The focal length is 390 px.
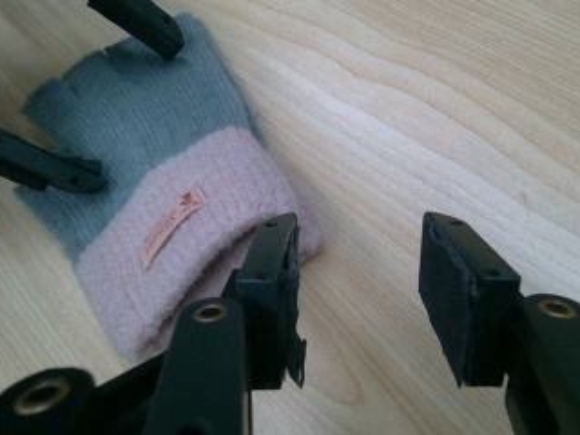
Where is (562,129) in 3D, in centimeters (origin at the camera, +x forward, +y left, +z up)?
(16.1, -12.0, 3.9)

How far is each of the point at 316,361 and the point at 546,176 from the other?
0.122 metres

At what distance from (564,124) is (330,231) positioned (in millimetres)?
114

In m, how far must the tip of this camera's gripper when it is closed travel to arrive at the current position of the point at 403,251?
0.055

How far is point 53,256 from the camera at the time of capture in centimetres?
18.9

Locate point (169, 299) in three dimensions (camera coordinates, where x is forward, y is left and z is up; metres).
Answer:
(0.146, 0.043, -0.030)

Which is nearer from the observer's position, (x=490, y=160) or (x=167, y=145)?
(x=490, y=160)

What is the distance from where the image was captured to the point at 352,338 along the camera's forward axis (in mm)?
151

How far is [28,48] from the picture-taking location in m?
0.243

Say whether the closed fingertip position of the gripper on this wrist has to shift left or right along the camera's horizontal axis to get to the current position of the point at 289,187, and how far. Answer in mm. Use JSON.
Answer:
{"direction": "left", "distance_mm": 20}

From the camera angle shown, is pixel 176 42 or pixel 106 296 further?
pixel 176 42

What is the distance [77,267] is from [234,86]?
0.109m

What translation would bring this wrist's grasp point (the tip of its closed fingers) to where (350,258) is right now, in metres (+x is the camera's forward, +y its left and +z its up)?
(0.051, -0.006, -0.008)

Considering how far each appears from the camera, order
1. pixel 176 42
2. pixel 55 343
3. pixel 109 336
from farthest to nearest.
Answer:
pixel 176 42 > pixel 55 343 > pixel 109 336

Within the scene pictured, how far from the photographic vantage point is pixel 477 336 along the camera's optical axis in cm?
7.1

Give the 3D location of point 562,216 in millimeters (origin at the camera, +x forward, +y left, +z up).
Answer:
(150, -111, 0)

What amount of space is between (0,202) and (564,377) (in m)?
0.239

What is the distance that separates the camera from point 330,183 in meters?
0.175

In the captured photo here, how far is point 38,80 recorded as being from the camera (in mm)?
231

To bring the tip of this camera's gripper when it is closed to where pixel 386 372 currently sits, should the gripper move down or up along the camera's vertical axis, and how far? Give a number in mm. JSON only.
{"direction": "down", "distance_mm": 50}

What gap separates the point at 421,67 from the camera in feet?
0.610

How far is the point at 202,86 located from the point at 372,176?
0.096 meters

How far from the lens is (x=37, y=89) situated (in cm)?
21.3

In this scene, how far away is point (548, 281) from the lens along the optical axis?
0.143 metres

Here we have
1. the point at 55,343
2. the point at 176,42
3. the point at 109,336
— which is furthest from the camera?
the point at 176,42

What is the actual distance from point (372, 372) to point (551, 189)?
0.346 ft

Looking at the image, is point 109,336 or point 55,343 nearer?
point 109,336
